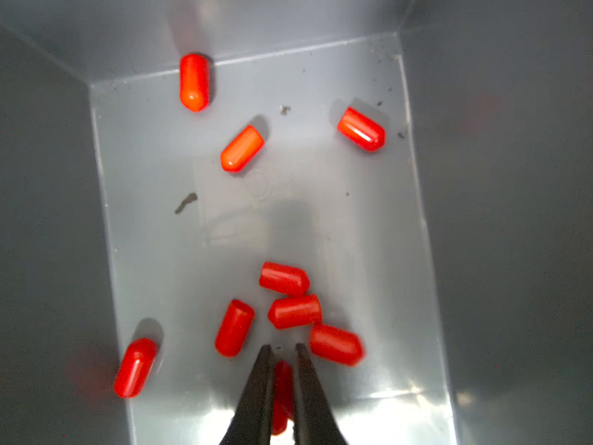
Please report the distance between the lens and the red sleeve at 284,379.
9.9 cm
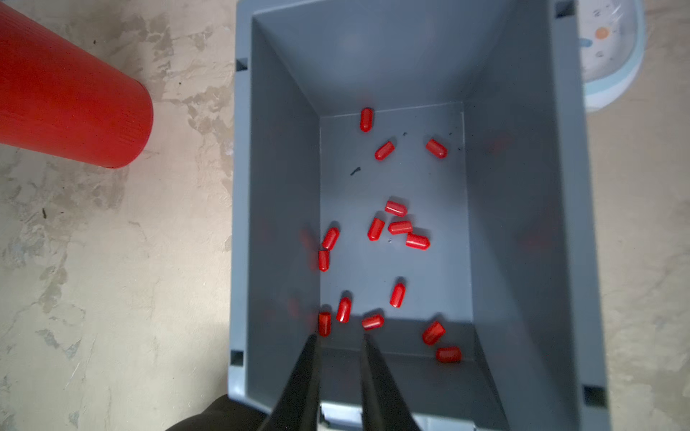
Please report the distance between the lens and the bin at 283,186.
16.2 cm
